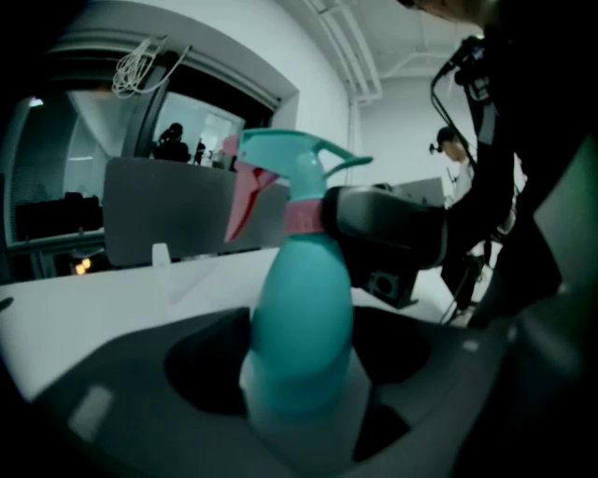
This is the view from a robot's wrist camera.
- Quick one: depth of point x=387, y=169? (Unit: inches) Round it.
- 57 in
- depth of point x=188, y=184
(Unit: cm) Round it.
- 28 cm
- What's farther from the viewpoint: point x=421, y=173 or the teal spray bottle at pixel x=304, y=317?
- Point x=421, y=173
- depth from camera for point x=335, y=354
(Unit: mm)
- 61 mm
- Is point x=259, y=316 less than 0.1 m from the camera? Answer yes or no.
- Yes
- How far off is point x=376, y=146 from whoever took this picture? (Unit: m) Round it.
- 1.48 m
